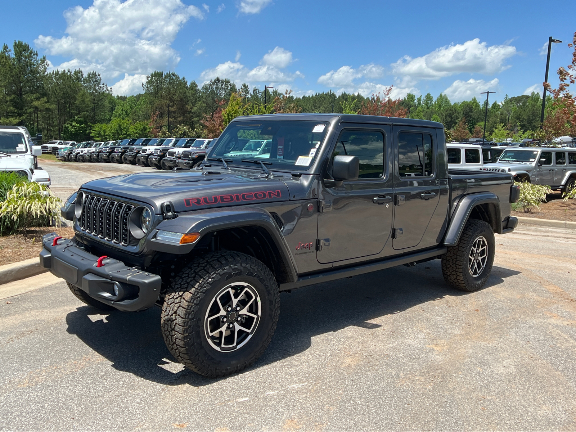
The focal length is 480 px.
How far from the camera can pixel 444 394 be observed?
3.38 meters

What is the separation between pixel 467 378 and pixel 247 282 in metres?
1.81

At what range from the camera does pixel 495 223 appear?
6074 millimetres

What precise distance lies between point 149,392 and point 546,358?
125 inches

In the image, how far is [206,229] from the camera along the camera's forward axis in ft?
10.7

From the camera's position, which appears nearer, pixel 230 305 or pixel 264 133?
pixel 230 305

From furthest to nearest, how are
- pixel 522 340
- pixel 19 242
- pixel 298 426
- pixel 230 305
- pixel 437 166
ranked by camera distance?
pixel 19 242 → pixel 437 166 → pixel 522 340 → pixel 230 305 → pixel 298 426

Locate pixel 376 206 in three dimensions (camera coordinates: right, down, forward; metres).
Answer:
(0.83, -0.09, 4.50)

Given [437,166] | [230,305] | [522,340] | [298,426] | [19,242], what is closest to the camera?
[298,426]

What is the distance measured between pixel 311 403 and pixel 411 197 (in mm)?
2454

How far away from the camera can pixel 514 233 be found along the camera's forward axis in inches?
398

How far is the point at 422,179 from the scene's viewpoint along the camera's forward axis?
5031 millimetres

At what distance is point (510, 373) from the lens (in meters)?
3.71

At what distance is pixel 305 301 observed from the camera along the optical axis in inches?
208

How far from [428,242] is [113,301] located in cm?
339

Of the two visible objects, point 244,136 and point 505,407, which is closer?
point 505,407

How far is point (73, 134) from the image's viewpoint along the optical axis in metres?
67.1

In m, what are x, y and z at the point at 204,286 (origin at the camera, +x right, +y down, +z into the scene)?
(-0.57, 0.49, 3.30)

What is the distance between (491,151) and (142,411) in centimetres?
1653

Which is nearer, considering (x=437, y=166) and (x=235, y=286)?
(x=235, y=286)

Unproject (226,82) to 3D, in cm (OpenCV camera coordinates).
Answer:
(-876, -1919, 6869)

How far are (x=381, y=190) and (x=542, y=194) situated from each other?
10655 millimetres

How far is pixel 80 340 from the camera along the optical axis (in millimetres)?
4102
